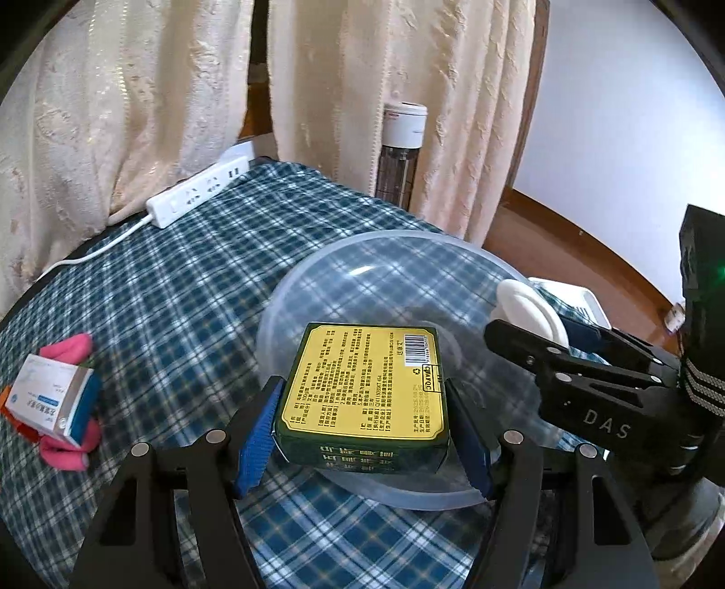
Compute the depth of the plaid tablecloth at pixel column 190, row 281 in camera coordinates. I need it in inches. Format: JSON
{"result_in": 9.5}
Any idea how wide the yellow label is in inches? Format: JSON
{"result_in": 2.3}
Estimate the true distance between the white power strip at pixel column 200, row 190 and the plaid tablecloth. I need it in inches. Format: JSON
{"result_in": 7.6}
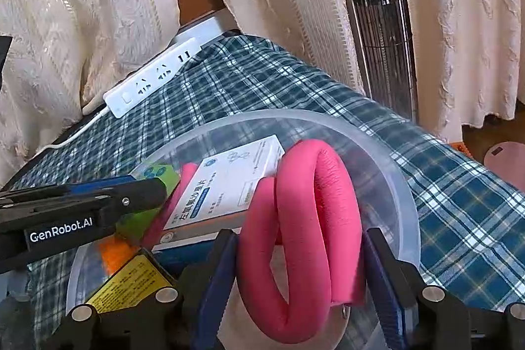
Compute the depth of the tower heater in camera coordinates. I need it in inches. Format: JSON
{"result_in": 20.9}
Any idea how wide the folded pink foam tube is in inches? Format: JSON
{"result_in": 1.8}
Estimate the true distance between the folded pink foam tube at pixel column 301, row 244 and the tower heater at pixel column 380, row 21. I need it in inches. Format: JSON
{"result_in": 21.2}
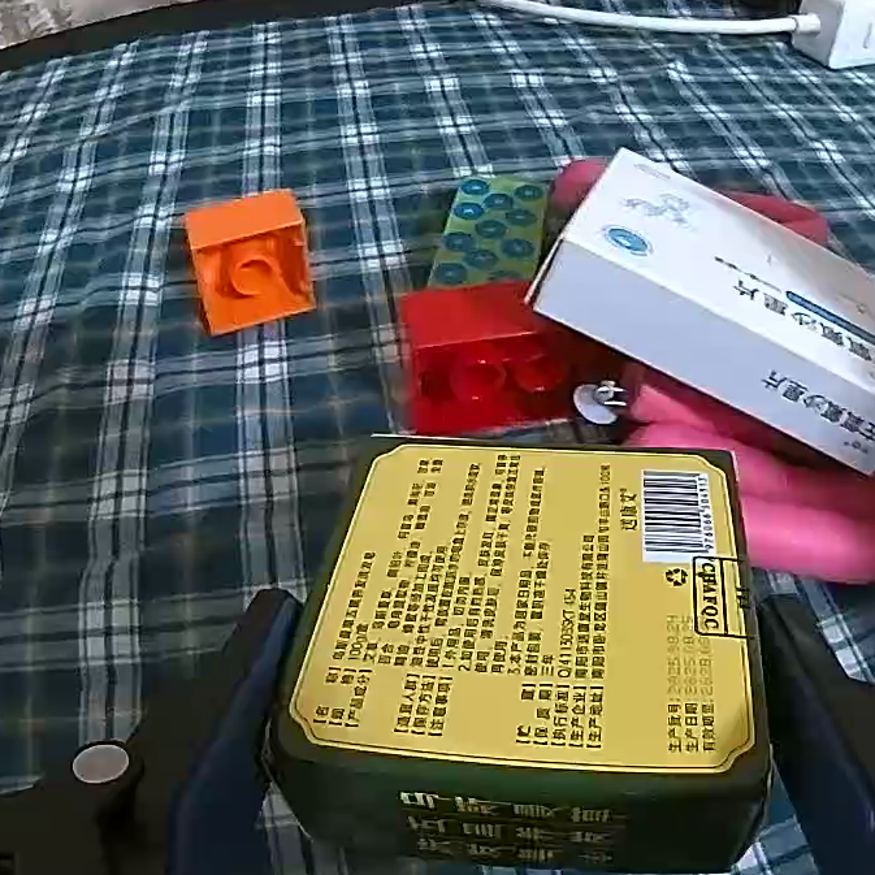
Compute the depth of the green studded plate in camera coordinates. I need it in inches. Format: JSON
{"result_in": 9.2}
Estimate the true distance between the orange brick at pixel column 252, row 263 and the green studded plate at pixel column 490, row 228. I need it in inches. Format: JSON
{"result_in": 2.8}
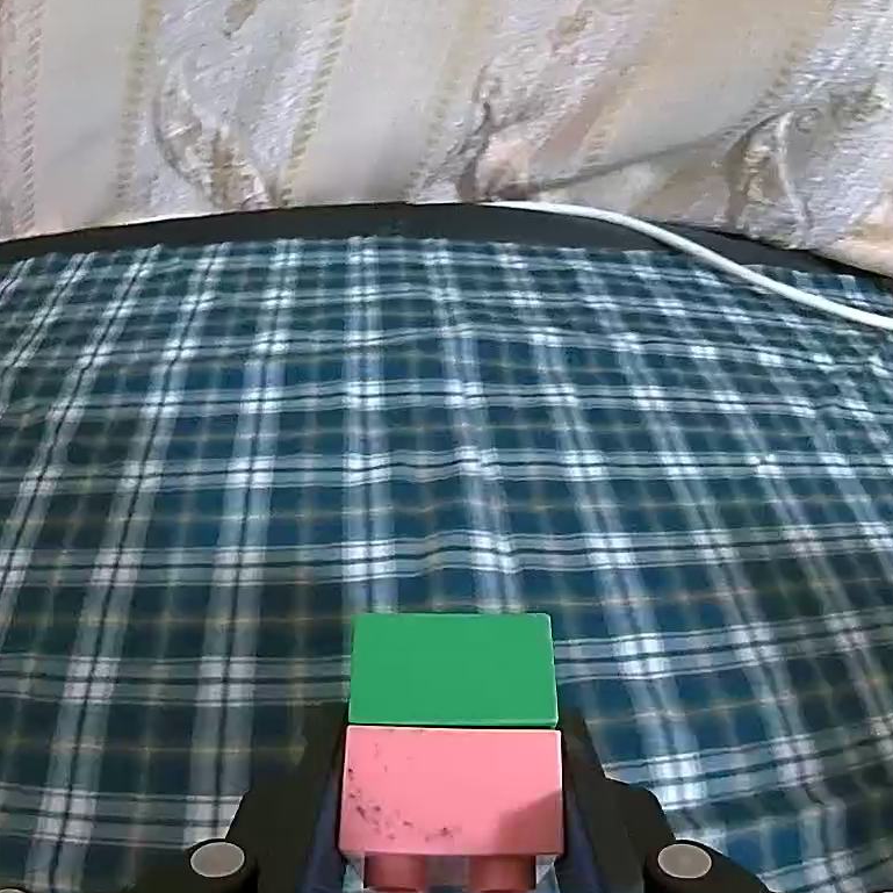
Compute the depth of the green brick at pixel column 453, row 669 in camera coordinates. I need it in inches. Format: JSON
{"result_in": 4.2}
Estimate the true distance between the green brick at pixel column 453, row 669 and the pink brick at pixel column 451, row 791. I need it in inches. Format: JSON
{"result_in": 0.8}
